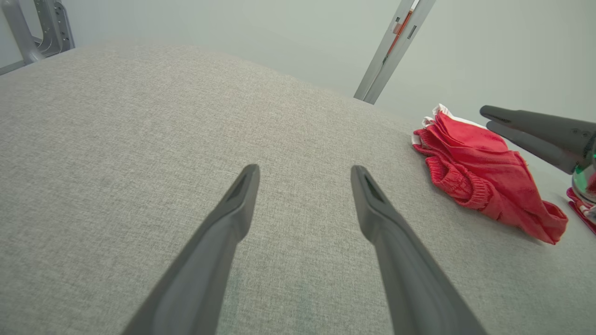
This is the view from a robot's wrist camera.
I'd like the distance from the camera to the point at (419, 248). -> About 66 millimeters.
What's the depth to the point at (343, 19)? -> About 614 millimeters.
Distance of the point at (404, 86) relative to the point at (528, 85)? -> About 370 millimeters.
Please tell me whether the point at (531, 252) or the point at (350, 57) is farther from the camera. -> The point at (350, 57).
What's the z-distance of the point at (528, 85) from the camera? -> About 657 millimeters.
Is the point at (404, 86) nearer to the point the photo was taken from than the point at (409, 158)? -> No.
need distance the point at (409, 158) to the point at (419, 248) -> About 274 millimeters.
